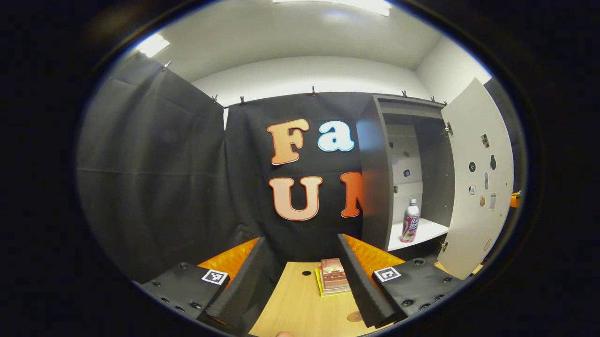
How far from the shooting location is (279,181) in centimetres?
98.0

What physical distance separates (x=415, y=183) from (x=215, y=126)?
134.4cm

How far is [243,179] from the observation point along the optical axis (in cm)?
101.1

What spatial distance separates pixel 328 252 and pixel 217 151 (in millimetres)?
1103

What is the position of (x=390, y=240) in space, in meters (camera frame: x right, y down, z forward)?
(0.380, 0.328, 0.471)

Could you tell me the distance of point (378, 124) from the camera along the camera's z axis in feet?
1.54

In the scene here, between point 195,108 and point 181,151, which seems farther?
point 195,108

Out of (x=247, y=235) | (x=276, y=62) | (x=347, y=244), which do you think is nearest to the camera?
(x=347, y=244)

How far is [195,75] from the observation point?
1557 mm

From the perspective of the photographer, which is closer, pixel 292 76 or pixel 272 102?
pixel 272 102

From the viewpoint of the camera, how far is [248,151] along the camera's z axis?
3.373 feet

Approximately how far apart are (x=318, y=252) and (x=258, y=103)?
4.459 ft

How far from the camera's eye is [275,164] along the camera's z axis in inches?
39.07

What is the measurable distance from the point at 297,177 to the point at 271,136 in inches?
14.59

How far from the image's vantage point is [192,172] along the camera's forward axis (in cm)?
65.1

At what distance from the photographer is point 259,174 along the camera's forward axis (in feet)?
3.32

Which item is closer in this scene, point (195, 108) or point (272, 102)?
point (195, 108)

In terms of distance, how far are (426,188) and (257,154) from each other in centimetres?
111.1

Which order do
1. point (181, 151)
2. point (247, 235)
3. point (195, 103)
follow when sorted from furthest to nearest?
point (247, 235)
point (195, 103)
point (181, 151)

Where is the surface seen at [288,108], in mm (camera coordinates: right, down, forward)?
(-77, -524, 1026)

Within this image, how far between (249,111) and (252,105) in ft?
0.22

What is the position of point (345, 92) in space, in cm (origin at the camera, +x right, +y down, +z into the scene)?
(36.7, -70.0, 98.9)

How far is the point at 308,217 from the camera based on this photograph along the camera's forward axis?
0.94m
